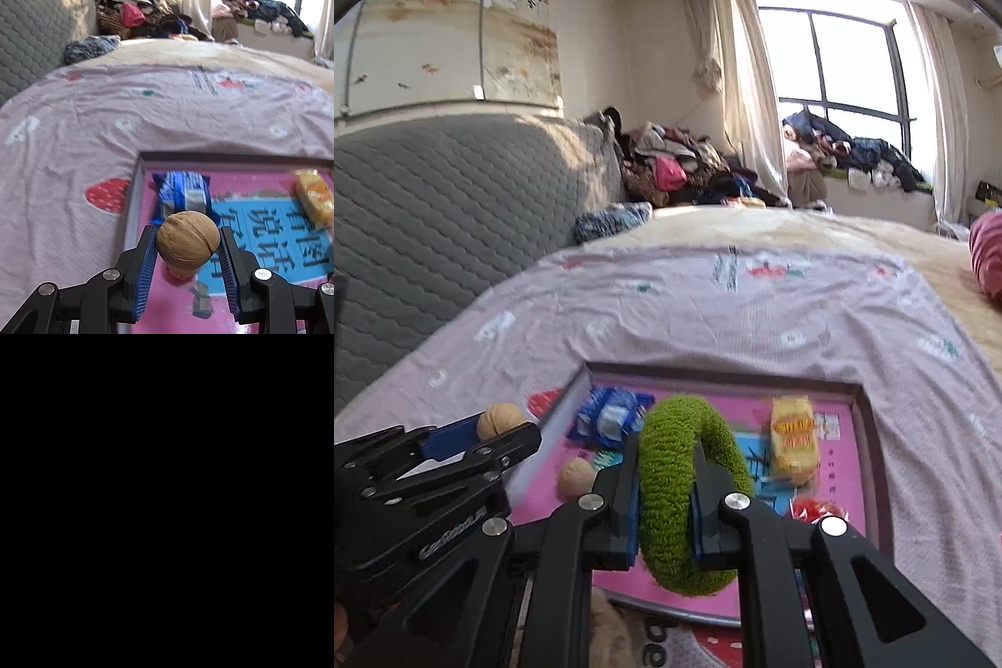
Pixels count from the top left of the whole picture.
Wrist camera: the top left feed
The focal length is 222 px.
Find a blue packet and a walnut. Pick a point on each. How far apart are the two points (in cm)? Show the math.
Blue packet: at (184, 194), depth ≈ 23.3 cm
Walnut: at (186, 241), depth ≈ 10.3 cm
Offset across the image ≈ 1.2 cm
Depth offset = 23.3 − 10.3 = 13.0 cm
Straight-line distance = √(offset across the image² + depth offset²) = √(1.2² + 13.0²) = 13.1 cm
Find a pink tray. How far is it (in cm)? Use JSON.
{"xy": [229, 327], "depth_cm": 15.6}
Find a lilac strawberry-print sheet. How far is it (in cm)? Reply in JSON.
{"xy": [50, 159], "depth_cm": 29.0}
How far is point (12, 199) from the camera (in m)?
0.225
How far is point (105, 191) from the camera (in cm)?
26.1
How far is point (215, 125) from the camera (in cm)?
38.1
